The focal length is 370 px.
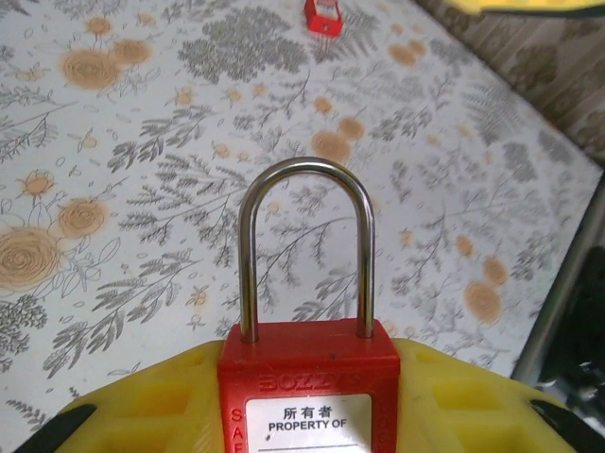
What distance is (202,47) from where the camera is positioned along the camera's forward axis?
36.5 cm

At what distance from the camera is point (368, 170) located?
363mm

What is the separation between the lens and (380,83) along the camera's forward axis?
0.437 metres

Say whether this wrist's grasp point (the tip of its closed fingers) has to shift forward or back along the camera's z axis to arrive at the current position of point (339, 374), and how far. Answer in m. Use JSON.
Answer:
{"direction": "back", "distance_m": 0.020}

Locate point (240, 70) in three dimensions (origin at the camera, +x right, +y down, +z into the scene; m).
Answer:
(-0.065, -0.158, 0.368)

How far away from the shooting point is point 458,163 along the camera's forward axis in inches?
16.38

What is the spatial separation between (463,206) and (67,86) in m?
0.381

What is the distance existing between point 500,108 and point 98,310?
53.1 centimetres

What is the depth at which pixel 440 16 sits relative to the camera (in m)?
0.599

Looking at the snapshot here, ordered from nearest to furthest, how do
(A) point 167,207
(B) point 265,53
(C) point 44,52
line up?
(A) point 167,207
(C) point 44,52
(B) point 265,53

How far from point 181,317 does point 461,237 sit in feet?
0.887

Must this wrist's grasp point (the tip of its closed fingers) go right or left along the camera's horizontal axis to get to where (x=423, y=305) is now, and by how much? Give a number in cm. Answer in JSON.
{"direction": "right", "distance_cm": 9.8}

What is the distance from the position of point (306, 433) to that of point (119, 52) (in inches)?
14.26

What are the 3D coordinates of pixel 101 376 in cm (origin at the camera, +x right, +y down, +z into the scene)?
(-12.0, 8.7, 21.3)

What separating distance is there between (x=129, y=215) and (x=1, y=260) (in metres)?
0.077

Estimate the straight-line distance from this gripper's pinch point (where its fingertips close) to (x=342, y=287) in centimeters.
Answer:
20.3

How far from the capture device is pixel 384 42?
0.481m

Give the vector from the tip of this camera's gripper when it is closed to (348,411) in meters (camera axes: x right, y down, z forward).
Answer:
(0.007, 0.004, -0.018)

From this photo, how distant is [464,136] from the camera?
0.444m

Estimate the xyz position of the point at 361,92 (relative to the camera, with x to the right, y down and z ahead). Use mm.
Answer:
(63, -154, 417)

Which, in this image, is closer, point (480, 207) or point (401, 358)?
point (401, 358)

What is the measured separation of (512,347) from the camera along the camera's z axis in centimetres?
32.3

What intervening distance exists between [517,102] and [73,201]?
566 mm

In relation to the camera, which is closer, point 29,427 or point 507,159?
point 29,427

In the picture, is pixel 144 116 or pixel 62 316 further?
pixel 144 116

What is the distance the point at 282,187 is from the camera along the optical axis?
319 millimetres

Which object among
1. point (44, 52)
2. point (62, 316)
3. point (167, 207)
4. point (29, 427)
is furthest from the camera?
point (44, 52)
